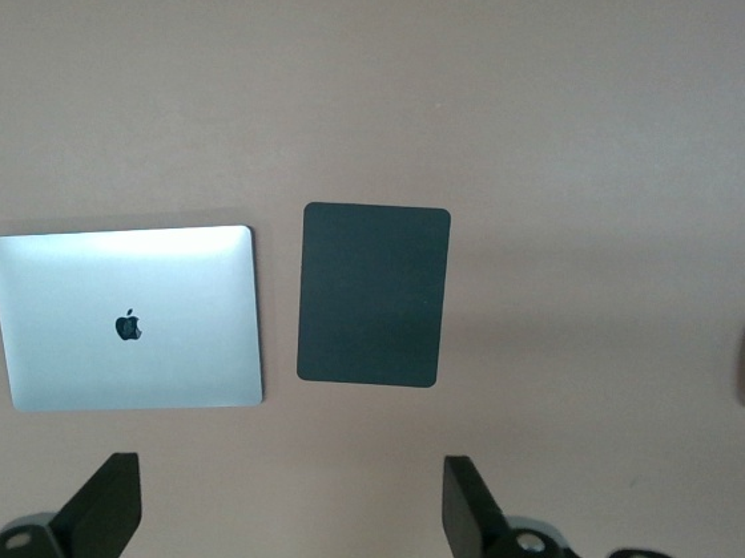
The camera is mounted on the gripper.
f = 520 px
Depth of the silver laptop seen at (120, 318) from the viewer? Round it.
60cm

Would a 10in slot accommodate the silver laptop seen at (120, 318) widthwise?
yep

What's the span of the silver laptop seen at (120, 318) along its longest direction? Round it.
30cm

